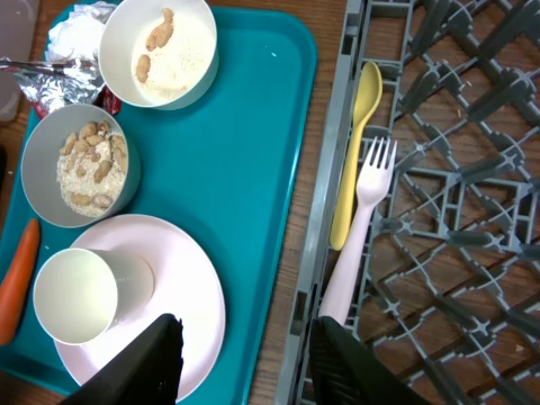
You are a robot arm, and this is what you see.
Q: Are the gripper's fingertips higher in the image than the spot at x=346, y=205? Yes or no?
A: No.
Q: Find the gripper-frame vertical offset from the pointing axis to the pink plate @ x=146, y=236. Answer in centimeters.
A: Down: 11.2 centimeters.
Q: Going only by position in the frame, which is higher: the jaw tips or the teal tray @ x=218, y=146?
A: The teal tray @ x=218, y=146.
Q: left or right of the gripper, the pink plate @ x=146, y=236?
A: Left.
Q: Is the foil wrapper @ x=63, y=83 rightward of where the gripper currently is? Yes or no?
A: No.
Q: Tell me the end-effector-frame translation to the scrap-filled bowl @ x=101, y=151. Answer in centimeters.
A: Left: 15.1 centimeters, down: 4.0 centimeters, forward: 29.5 centimeters.
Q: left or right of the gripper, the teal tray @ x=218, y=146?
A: Left.
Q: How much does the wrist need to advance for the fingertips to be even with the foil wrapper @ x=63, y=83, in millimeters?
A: 301 millimeters.
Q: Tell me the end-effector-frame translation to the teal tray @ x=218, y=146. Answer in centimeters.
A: Left: 2.7 centimeters, down: 3.1 centimeters, forward: 28.0 centimeters.
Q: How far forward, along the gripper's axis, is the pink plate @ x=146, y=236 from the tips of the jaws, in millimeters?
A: 243 millimeters.
